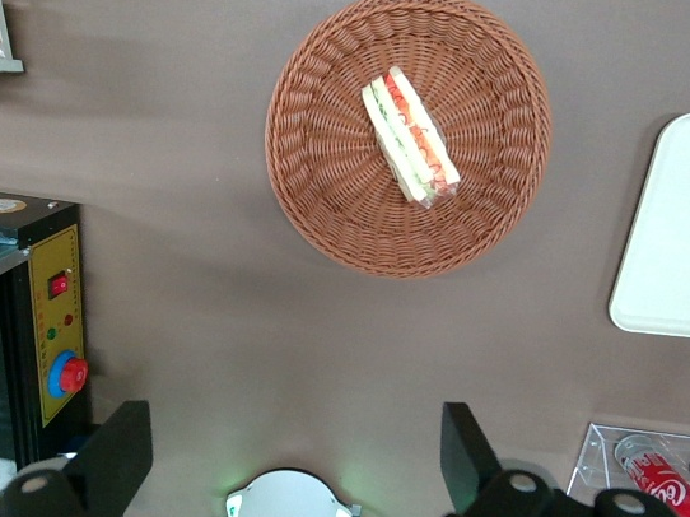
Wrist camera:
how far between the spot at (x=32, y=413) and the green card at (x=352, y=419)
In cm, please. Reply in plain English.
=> I can't answer that: there isn't a green card in the photo.
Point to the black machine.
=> (x=36, y=321)
